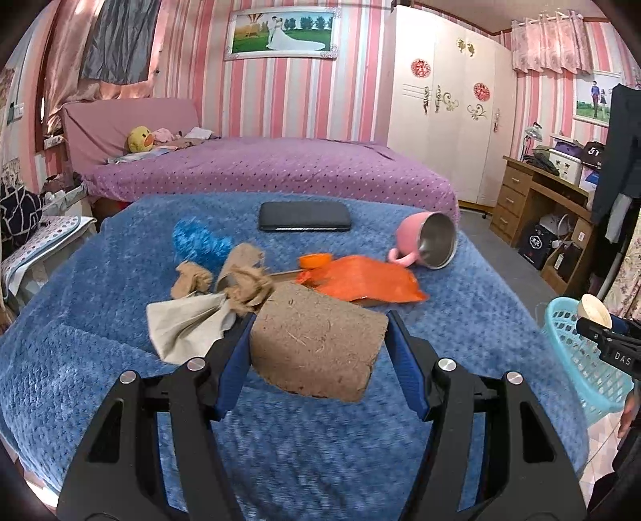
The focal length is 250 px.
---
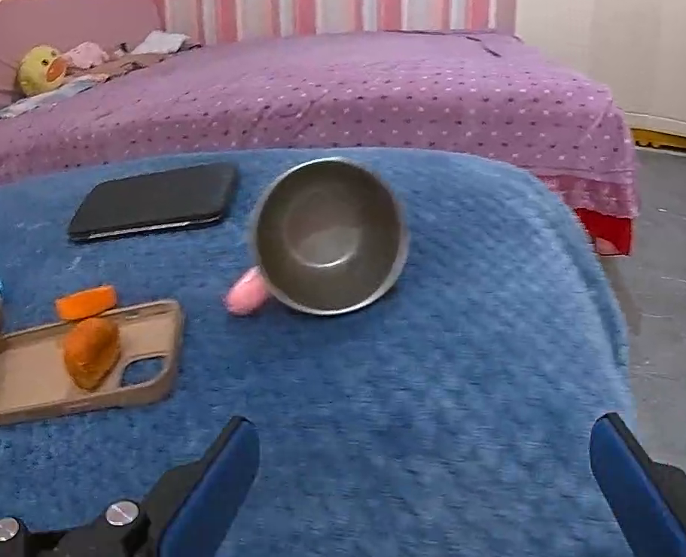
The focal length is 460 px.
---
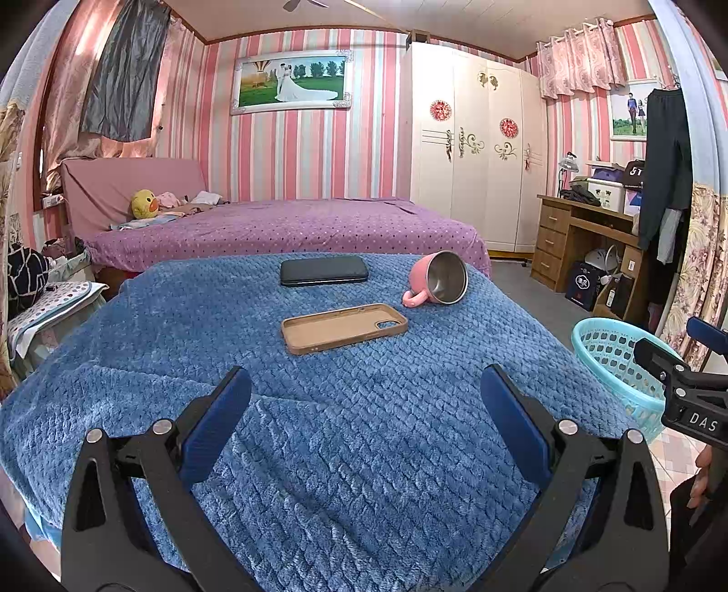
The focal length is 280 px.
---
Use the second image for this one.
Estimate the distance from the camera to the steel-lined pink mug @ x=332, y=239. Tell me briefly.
Looks like 28.6cm.
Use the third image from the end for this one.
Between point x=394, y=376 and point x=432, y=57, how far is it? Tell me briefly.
I'd say 275.4cm.
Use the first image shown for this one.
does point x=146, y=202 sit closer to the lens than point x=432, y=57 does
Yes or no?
yes
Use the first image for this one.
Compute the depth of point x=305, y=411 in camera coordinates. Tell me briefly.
It's about 15.0cm away.
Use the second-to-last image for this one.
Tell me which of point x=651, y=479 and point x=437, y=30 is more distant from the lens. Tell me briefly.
Farther: point x=437, y=30
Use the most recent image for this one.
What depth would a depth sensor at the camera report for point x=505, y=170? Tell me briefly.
Maybe 237.4cm.
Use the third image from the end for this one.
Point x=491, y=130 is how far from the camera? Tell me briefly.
About 199.4cm.
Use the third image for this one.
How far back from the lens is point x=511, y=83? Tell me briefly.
Estimated at 202.8cm.
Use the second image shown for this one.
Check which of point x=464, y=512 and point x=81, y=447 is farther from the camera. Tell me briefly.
It's point x=81, y=447.
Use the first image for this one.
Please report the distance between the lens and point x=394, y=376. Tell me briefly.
Point x=394, y=376 sits about 18.3cm away.
